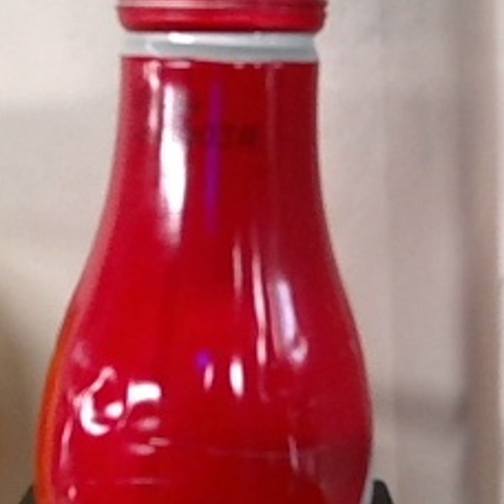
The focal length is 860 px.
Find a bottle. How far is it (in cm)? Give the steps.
Position in the image: (204, 449)
Edges: (65, 319), (352, 319)
Size in pixels = 352 - 65 = 287 px
Real size ~ 4.0 cm
Depth = focal length * real size / size in pixels = 860 * 4.0 / 287 = 12.0 cm
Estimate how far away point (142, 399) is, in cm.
11.0
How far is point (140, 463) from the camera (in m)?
0.110
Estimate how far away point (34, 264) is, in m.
0.196
